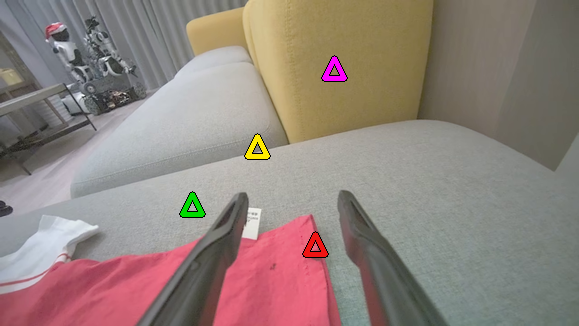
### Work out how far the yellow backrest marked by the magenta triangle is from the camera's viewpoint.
about 41.7 cm

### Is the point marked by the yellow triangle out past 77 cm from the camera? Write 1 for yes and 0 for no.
0

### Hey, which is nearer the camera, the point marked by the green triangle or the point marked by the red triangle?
the point marked by the red triangle

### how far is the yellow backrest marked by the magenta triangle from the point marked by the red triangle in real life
about 35.6 cm

